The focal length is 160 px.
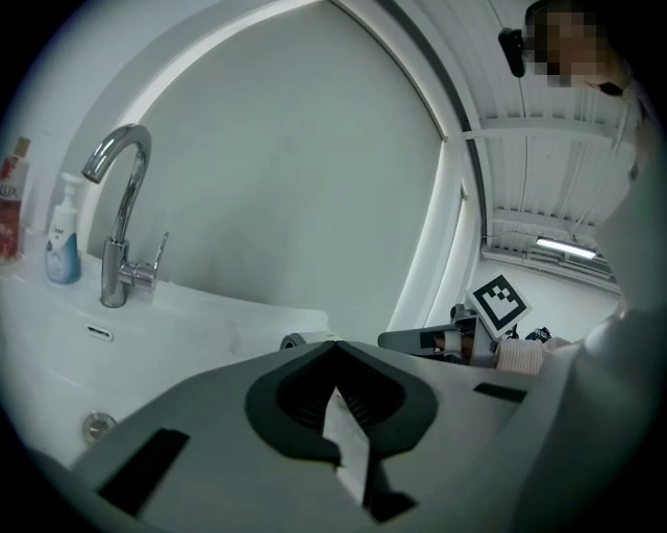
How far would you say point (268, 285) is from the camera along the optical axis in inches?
19.33

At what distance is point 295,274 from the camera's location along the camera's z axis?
0.543m

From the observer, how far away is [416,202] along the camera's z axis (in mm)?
948

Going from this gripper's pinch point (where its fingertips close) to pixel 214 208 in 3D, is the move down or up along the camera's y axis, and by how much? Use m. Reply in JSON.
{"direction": "up", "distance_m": 0.211}

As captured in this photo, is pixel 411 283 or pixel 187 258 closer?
pixel 187 258

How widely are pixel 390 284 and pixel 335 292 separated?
0.456 meters

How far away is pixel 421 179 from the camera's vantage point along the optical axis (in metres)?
0.945

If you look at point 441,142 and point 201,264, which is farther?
point 441,142

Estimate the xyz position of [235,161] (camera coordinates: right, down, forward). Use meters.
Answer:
(-0.272, -0.293, 0.346)

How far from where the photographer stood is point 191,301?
259 millimetres

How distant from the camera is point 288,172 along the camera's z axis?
442 millimetres

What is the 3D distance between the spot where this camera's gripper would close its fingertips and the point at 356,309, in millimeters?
738

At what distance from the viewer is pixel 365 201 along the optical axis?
0.665m

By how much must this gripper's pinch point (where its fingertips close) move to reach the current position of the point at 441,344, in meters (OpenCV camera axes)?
(0.116, 0.035, 0.040)

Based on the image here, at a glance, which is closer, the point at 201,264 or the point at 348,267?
the point at 201,264

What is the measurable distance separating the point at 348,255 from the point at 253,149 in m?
0.520

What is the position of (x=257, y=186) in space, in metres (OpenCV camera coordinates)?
(-0.219, -0.234, 0.402)

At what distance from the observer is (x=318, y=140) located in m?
0.470

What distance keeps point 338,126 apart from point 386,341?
0.726 meters

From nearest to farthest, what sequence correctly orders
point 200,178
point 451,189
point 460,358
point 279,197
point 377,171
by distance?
1. point 460,358
2. point 200,178
3. point 279,197
4. point 377,171
5. point 451,189

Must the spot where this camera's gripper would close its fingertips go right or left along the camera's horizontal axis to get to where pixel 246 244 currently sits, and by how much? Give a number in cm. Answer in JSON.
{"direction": "left", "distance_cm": 26.1}

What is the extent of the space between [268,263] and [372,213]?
51.7cm

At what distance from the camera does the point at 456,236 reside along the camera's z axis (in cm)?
169.8

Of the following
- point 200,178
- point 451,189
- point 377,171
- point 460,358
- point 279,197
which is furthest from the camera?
point 451,189

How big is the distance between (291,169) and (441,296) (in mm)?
2056

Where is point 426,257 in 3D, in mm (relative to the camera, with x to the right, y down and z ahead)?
(685, -72, 1054)

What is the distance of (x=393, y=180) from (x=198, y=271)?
93.5 cm
